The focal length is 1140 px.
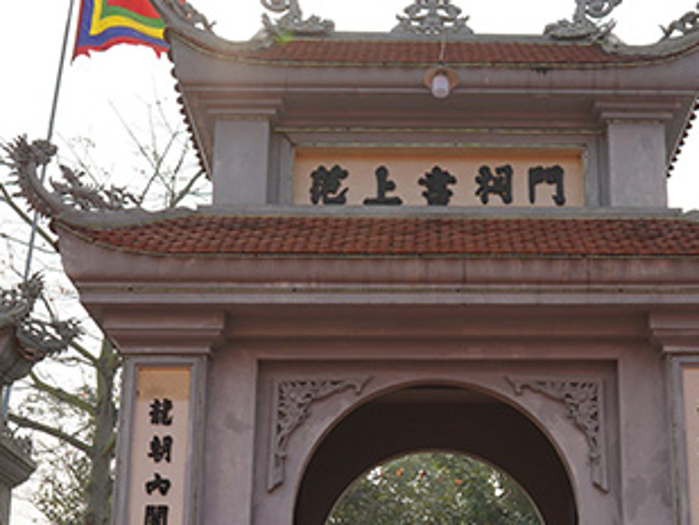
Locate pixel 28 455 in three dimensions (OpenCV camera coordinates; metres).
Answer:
(-2.61, 1.59, 9.49)

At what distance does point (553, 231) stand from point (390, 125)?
6.14ft

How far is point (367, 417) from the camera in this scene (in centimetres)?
971

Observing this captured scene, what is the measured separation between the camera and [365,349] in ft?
26.1

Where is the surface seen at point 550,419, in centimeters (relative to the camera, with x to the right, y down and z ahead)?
(140, 109, 781)

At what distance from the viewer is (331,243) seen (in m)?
7.81

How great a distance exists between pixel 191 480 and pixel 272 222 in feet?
6.45

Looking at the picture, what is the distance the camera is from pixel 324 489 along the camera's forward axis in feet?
31.4

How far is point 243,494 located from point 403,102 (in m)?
3.45

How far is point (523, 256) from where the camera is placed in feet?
24.7

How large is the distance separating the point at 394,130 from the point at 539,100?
118cm

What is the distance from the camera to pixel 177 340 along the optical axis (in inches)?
309

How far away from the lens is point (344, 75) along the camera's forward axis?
30.1 feet

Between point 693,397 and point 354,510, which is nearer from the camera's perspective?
point 693,397

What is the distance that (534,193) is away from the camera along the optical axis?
359 inches

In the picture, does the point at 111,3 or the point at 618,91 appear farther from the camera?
the point at 111,3

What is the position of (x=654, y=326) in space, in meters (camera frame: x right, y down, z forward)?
(2.08, 0.43, 7.63)

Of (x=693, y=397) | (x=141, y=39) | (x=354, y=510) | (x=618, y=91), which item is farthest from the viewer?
(x=354, y=510)

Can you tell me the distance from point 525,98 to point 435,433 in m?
2.89

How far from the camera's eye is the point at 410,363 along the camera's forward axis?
7.98 m

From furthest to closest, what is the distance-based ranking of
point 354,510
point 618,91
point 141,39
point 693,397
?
point 354,510 → point 141,39 → point 618,91 → point 693,397

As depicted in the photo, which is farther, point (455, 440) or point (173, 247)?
point (455, 440)

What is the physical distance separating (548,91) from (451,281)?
2321 mm
